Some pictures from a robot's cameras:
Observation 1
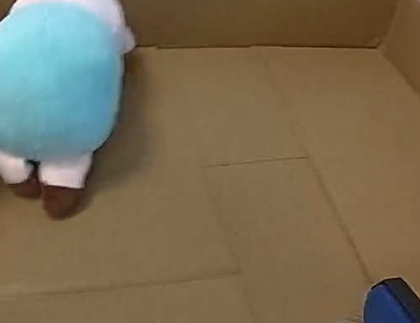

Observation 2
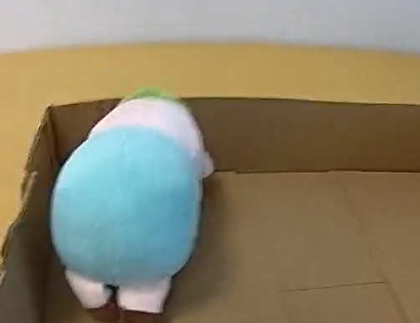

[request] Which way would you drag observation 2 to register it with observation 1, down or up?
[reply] Up
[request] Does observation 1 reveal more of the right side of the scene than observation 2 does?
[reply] Yes
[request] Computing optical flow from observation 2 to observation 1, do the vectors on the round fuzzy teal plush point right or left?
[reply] Left
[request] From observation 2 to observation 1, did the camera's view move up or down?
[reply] Down
